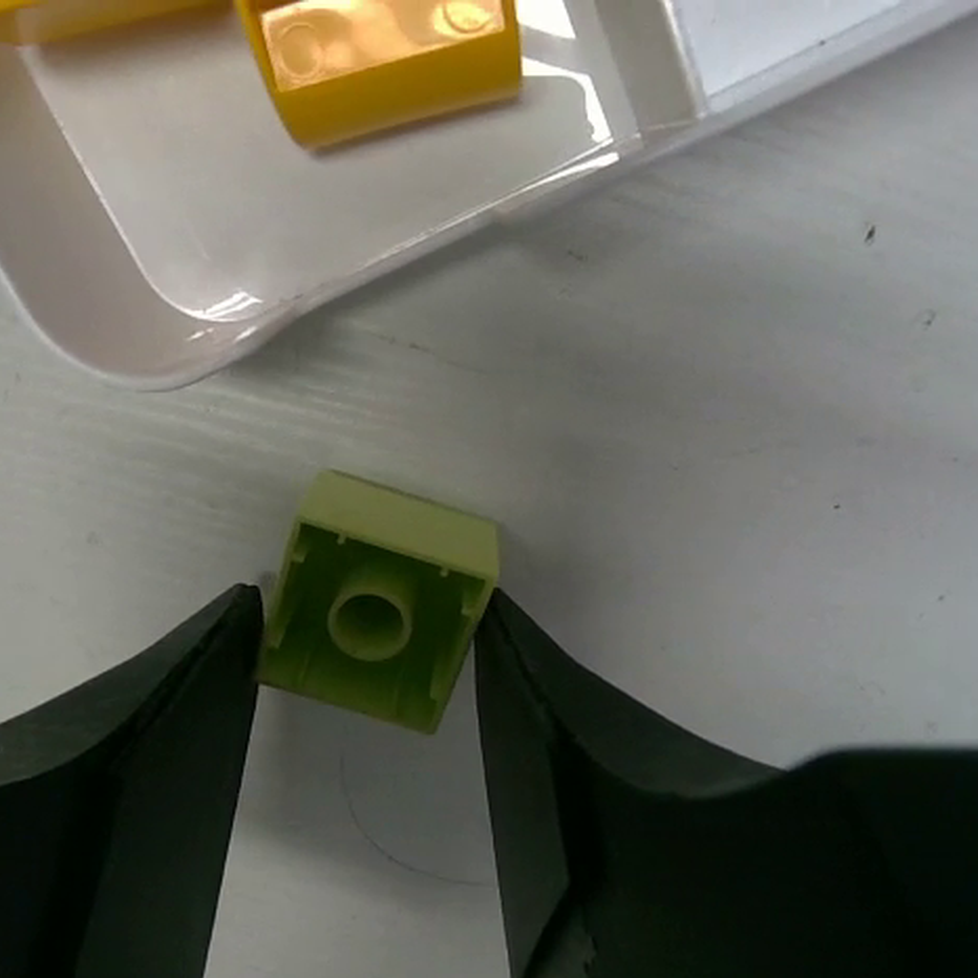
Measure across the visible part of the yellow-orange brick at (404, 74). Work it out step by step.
Physical size ≈ 3.2 cm
Opposite edges: (263, 74), (521, 74)
Apparent size = 521 - 263 = 258 px
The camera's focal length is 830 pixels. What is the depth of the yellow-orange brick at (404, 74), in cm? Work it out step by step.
Depth = focal length × physical size / apparent size = 830 × 3.2 / 258 = 10.3 cm
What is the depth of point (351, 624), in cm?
13.7
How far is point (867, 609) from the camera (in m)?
0.143
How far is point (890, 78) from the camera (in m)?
0.113
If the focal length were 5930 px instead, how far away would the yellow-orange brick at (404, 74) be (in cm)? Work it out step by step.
Depth = focal length × physical size / apparent size = 5930 × 3.2 / 258 = 73.6 cm
